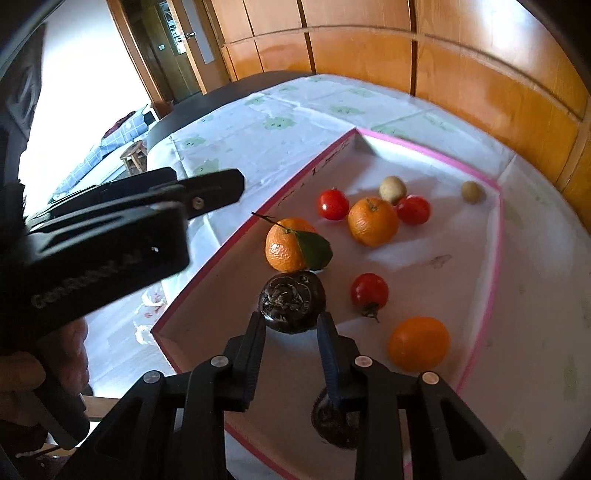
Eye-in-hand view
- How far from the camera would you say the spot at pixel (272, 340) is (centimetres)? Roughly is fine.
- Approximately 15 centimeters
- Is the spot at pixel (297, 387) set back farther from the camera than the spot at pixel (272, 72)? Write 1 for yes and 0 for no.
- 0
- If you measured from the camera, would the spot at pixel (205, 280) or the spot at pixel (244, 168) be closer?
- The spot at pixel (205, 280)
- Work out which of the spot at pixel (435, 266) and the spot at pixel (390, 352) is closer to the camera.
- The spot at pixel (390, 352)
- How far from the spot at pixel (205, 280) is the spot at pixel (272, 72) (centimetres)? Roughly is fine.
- Approximately 82 centimeters
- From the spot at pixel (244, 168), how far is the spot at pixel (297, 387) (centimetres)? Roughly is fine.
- Approximately 25 centimeters
